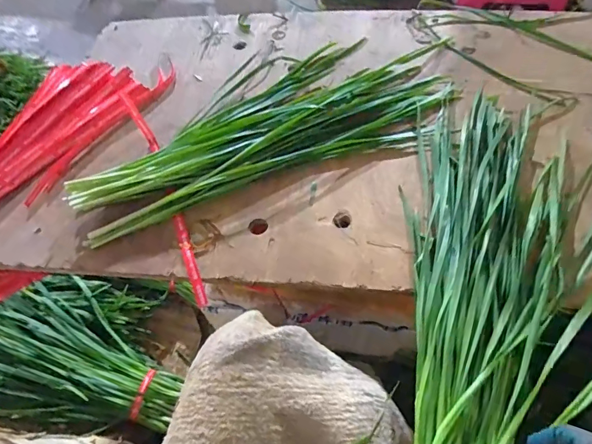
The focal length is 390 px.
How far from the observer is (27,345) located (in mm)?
694

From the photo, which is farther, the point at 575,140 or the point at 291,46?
the point at 291,46

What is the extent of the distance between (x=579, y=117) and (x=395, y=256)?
320 millimetres

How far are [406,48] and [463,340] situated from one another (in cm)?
46.4

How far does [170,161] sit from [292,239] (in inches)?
7.24

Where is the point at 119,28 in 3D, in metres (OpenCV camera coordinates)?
(-0.323, -0.354, 0.714)

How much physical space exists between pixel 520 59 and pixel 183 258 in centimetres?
54.3

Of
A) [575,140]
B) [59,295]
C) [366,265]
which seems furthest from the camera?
[59,295]

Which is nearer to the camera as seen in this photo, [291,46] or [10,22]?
[291,46]

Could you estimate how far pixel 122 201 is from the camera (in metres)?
0.47

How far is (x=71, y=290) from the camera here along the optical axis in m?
0.82

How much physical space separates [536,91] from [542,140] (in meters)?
0.09

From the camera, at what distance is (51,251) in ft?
1.51

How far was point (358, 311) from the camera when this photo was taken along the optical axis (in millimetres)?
608

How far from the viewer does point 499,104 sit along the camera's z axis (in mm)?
525

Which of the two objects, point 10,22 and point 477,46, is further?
point 10,22

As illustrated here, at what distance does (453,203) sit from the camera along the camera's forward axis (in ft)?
1.41

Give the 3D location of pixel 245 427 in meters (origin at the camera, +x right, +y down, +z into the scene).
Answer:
(-0.042, 0.170, 0.322)

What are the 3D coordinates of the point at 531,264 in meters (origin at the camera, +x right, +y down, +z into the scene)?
(0.238, 0.043, 0.395)

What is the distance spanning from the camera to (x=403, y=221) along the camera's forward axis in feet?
1.45

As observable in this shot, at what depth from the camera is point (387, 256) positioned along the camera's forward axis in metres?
0.42

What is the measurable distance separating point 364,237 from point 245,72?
0.34 m

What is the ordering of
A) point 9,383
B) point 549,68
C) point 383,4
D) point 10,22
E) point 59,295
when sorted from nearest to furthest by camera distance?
1. point 549,68
2. point 9,383
3. point 59,295
4. point 383,4
5. point 10,22
